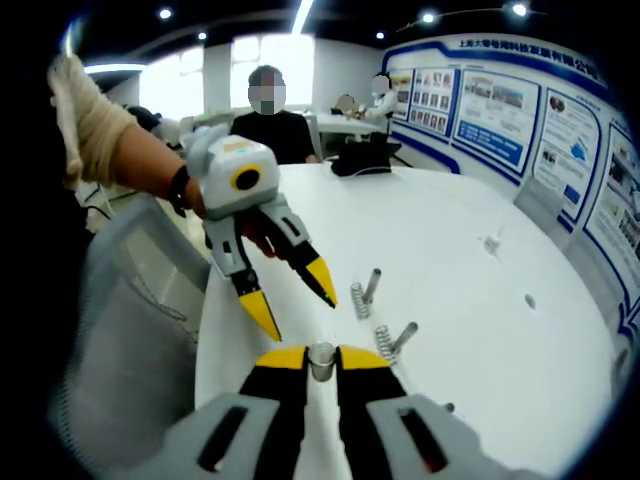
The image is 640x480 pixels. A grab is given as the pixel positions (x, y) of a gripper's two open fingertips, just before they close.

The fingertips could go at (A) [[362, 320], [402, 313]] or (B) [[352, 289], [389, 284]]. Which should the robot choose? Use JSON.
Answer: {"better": "B", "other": "misses"}

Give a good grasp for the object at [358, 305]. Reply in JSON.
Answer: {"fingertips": [[357, 277], [383, 300]]}

